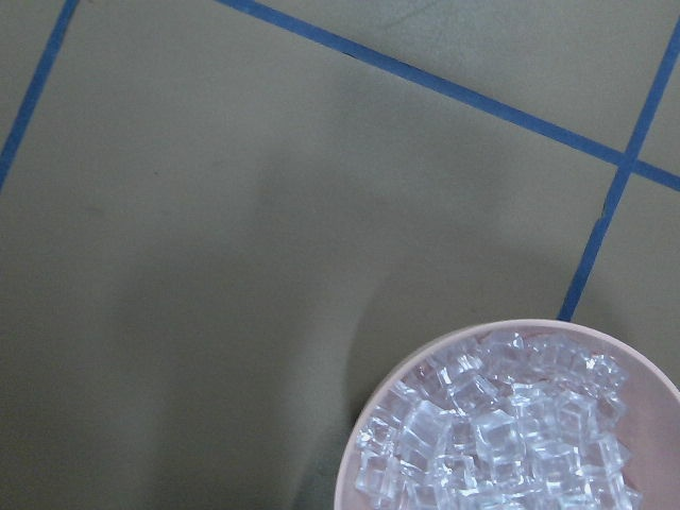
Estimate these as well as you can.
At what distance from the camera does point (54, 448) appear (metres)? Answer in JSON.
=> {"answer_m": 0.344}
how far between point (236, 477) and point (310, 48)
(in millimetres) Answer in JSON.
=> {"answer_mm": 307}
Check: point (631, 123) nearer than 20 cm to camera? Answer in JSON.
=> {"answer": false}
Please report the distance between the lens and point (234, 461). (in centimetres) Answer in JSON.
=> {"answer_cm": 34.8}
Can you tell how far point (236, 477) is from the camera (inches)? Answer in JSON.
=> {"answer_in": 13.7}
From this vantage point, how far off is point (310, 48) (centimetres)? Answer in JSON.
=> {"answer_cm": 34.3}
